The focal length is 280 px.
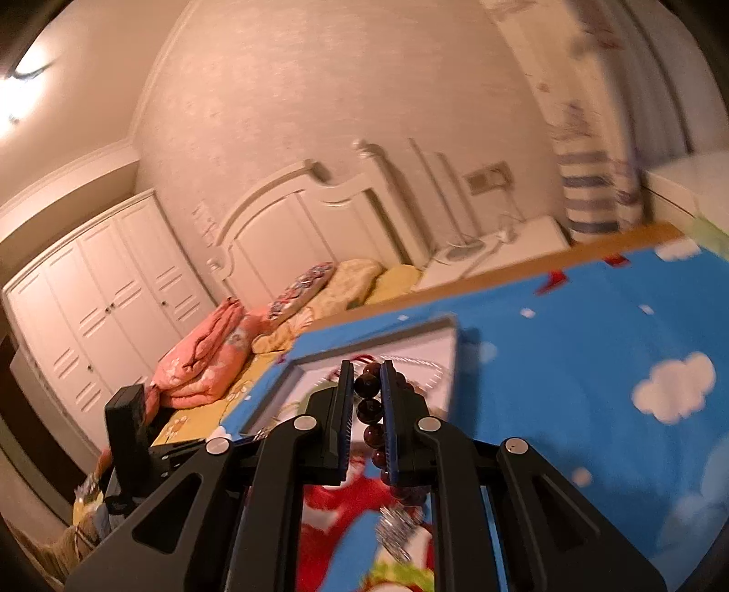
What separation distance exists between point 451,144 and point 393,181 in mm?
284

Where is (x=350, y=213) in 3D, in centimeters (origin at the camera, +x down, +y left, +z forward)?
(-38.5, 6.9, 119.3)

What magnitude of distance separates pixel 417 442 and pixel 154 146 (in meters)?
2.709

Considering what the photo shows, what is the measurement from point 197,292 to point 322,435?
101.38 inches

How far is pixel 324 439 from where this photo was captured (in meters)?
0.075

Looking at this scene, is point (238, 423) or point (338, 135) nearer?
point (238, 423)

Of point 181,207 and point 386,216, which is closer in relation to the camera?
point 386,216

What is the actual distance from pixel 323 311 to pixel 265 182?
754 mm

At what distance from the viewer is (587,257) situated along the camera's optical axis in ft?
1.003

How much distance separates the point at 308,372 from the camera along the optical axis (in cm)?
46.4

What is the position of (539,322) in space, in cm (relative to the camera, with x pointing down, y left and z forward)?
(2.4, -19.5, 27.4)

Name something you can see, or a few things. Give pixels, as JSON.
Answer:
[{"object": "dark red bead bracelet", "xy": [367, 409]}, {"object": "wardrobe", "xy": [90, 296]}]

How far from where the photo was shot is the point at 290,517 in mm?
45

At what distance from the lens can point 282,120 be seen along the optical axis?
3.637ft

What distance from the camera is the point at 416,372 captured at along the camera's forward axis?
32.3 centimetres

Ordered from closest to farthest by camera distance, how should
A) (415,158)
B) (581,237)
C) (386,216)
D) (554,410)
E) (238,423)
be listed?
(554,410) → (238,423) → (581,237) → (415,158) → (386,216)

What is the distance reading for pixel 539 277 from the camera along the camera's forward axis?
33.8cm

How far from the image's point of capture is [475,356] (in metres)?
0.294
